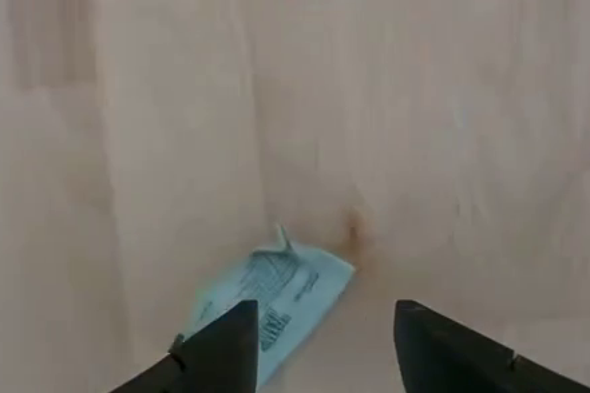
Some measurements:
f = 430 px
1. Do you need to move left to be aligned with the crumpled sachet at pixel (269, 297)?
yes
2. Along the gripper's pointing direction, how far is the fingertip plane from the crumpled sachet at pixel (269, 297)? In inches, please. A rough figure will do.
1
